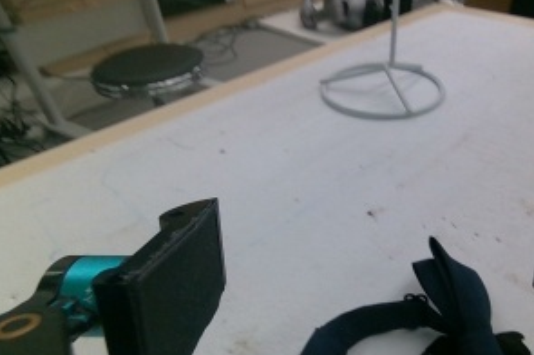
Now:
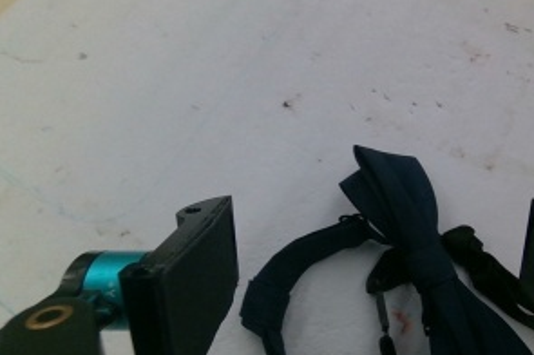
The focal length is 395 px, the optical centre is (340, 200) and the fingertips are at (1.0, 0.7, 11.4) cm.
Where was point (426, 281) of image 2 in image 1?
out of view
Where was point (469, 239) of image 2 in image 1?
[518, 344]
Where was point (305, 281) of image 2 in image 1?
[360, 349]
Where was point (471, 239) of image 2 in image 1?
[520, 345]
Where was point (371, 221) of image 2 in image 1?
[433, 301]
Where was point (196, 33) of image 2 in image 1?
[310, 154]
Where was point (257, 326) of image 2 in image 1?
out of view
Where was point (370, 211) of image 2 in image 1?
[434, 290]
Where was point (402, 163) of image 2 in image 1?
[465, 269]
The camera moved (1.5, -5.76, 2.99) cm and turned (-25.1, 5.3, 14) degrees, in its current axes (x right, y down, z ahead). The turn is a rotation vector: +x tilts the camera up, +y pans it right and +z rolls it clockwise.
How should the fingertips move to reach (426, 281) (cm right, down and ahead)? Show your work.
Same point in image 1: out of view, so can't triangulate
Estimated depth: about 15.9 cm
Right of the camera = (x - centre x) * depth / focal length = (426 - 340) * 15.9 / 395 = 3.5 cm
Down from the camera = (y - centre y) * depth / focal length = (281 - 200) * 15.9 / 395 = 3.3 cm
Offset = (right, down, depth) - fingertips = (3.5, 3.3, 15.9) - (1.0, 0.7, 11.4) = (2.5, 2.6, 4.5) cm
Between the fingers? no
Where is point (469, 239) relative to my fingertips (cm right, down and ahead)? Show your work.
Same point in image 1: (518, 344)
Lens distortion: small
With the camera's turn undone = (518, 344) rotated by (25.1, -5.3, -14) degrees = (477, 125)
Parallax in y = 125 - 239 = -114 px
Pixels from centre = 125 - 200 = -75 px
Depth = (focal length * move down - pixels from centre * move ahead) / parallax = (395 * (-5.76) - (-75) * 2.99) / (-114) = (-2275.2 - (-224.25)) / (-114) = -2050.95 / (-114) = 18.0 cm
Right of the camera = (x - centre x) * depth / focal length = (469 - 340) * 18.0 / 395 = 5.9 cm
Down from the camera = (y - centre y) * depth / focal length = (239 - 200) * 18.0 / 395 = 1.8 cm
Offset = (right, down, depth) - fingertips = (5.9, 1.8, 18.0) - (1.0, 0.7, 11.4) = (4.9, 1.1, 6.6) cm
Between the fingers? no
